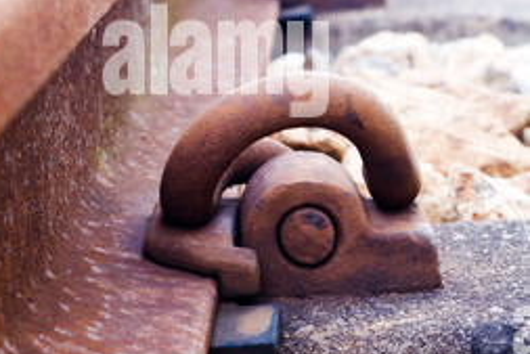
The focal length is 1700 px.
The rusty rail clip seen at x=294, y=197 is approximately 4.0 in in width.
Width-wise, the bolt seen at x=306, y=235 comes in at 0.9 in.
